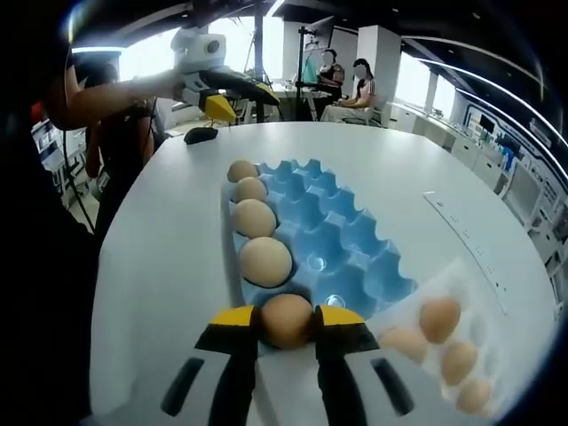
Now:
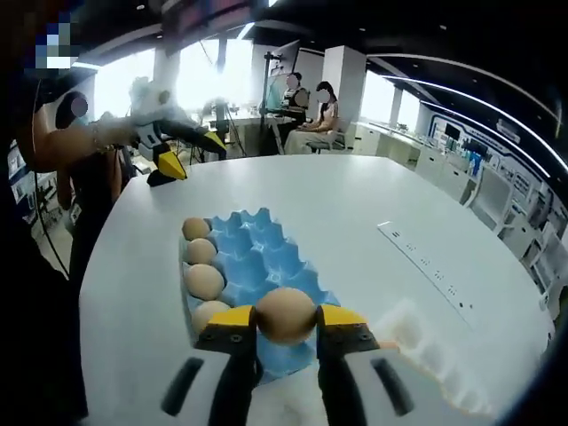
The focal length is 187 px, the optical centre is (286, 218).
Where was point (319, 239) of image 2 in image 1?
[369, 196]
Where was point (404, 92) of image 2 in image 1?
[439, 77]
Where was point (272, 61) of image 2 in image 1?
[306, 36]
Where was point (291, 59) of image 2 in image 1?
[326, 35]
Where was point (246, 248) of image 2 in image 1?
[298, 194]
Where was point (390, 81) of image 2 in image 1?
[426, 64]
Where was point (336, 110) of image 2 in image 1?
[373, 88]
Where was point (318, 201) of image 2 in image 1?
[364, 163]
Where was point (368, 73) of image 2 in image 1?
[403, 54]
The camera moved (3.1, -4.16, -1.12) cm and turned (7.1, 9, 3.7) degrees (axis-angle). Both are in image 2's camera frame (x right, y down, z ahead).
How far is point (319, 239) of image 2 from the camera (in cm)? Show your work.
Match in image 1: (369, 196)
Lens distortion: too large to triangulate
Depth ≈ 30.7 cm
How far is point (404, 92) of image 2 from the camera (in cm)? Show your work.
Match in image 1: (439, 77)
Lens distortion: too large to triangulate
Depth ≈ 448.1 cm
